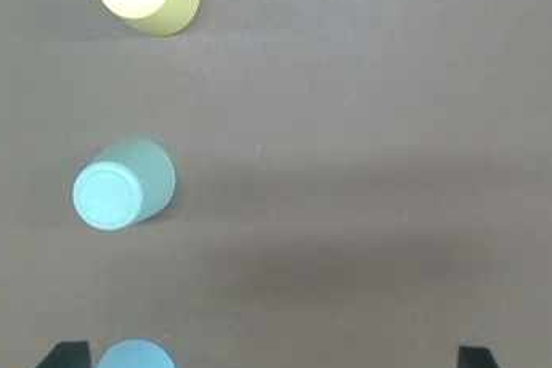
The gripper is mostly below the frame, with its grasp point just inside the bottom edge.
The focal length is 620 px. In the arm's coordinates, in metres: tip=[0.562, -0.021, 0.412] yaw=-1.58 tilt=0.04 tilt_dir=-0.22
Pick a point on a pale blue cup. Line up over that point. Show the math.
Pale blue cup: at (127, 187)
Going straight down, the gripper lands at: (302, 163)
Offset right in the image ≈ -0.137 m
Offset up in the image ≈ -0.006 m
Image right, in the arm's axes = (cos(yaw), sin(yaw)) = (cos(-1.58), sin(-1.58)) = (-0.009, -1.000)
Image up, in the arm's axes = (-sin(yaw), cos(yaw)) = (1.000, -0.009)
Move = offset right × image right + offset up × image up = -0.137 × (-0.009, -1.000) + (-0.006) × (1.000, -0.009) = (-0.005, 0.137) m
Goal = tip + move = (0.562, -0.021) + (-0.005, 0.137) = (0.557, 0.116) m
Distance to move = √((-0.005)² + 0.137²) = 0.137 m
Lined up already (within 0.02 m)? 0.137 ≥ 0.02, so no
